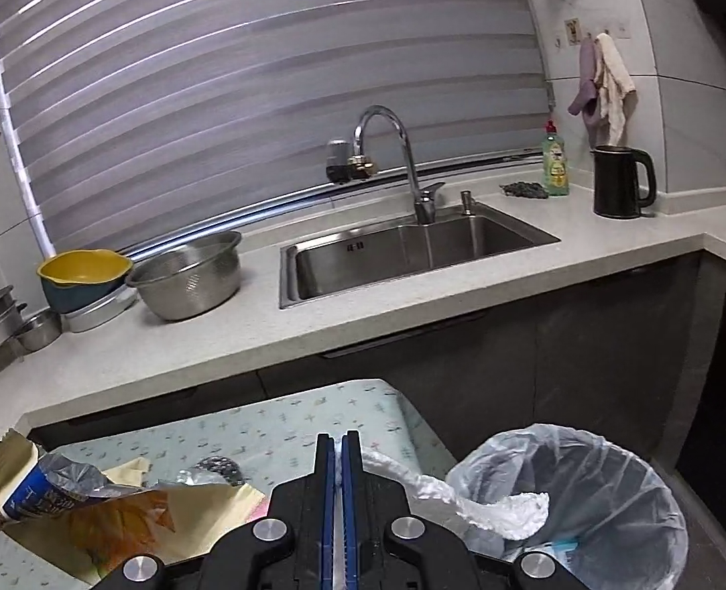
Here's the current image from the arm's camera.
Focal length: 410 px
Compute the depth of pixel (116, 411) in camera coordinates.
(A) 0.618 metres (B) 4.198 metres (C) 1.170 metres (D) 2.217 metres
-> (A)
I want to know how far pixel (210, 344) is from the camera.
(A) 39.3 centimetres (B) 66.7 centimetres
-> (B)
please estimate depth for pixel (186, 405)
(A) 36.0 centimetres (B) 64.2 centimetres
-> (B)
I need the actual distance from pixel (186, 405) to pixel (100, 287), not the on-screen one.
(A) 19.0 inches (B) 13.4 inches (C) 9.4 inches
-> (A)
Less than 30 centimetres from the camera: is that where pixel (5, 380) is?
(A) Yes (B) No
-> (B)
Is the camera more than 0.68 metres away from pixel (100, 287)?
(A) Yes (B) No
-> (A)
